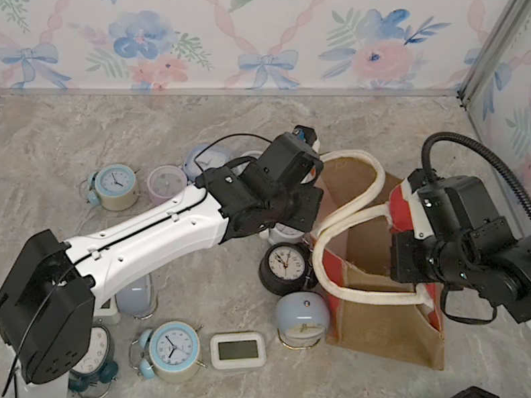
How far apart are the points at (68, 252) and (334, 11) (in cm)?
85.3
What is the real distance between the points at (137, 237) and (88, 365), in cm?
40.3
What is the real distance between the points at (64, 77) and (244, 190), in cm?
78.5
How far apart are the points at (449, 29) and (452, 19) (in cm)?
2.6
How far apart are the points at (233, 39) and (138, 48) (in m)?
0.22
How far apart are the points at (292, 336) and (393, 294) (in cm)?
23.7
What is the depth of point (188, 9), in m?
1.09
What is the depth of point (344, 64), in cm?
121.8
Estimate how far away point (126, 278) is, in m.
0.50
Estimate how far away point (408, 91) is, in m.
1.27
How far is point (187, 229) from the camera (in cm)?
53.8
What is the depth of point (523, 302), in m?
0.48
